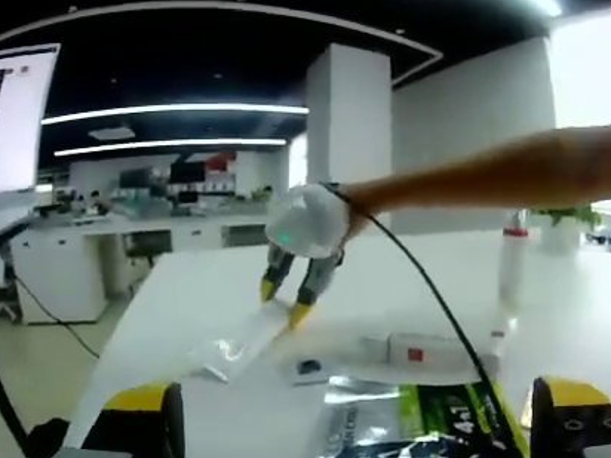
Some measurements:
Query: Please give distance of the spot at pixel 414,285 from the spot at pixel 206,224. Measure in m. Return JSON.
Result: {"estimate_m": 2.11}
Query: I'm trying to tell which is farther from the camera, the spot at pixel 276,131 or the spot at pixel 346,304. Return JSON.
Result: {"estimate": "spot at pixel 276,131"}
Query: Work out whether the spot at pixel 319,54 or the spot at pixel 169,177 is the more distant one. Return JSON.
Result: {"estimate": "spot at pixel 169,177"}
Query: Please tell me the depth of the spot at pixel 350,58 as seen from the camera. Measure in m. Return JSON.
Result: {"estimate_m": 2.89}
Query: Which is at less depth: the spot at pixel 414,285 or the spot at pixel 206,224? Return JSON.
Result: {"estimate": "spot at pixel 414,285"}
